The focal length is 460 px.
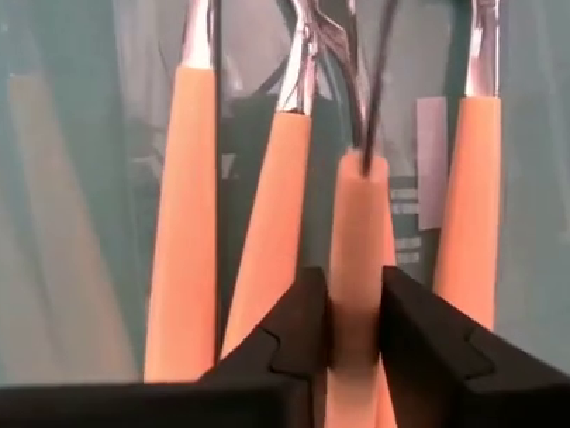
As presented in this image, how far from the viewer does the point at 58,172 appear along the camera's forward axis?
13.2cm

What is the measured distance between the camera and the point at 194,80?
0.392ft

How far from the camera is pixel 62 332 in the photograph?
0.138 m

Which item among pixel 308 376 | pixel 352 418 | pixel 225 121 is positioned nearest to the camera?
pixel 308 376

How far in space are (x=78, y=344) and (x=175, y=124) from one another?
74 mm

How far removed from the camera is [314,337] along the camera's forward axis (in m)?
0.071

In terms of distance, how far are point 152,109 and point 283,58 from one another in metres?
0.040

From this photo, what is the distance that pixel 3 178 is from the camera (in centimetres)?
13.1

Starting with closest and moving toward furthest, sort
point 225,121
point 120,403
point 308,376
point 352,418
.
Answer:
point 120,403 < point 308,376 < point 352,418 < point 225,121

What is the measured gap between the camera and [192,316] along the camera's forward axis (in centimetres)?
11.8

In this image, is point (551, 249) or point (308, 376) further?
point (551, 249)

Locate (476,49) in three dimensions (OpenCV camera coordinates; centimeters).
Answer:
(5.4, -4.7, 12.8)

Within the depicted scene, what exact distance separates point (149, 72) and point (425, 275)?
98mm

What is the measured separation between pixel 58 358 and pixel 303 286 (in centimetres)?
9.1

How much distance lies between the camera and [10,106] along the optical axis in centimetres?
12.9

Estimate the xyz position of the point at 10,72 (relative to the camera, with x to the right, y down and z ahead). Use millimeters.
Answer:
(-76, -39, 128)

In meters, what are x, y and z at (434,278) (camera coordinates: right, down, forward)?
(0.043, 0.019, 0.131)

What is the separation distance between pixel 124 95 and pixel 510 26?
0.111 m

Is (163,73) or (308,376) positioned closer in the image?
(308,376)

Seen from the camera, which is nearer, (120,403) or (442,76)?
(120,403)

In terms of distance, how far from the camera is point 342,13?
0.124 meters

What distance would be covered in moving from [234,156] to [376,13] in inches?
2.19

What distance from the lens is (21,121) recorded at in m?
0.130
